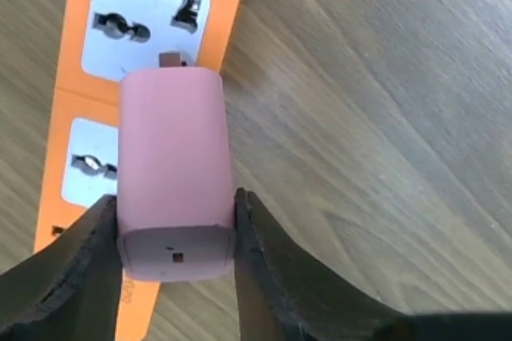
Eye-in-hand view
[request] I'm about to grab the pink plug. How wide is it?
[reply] About 26 mm
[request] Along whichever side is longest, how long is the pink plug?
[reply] About 53 mm
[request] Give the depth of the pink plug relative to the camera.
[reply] About 133 mm
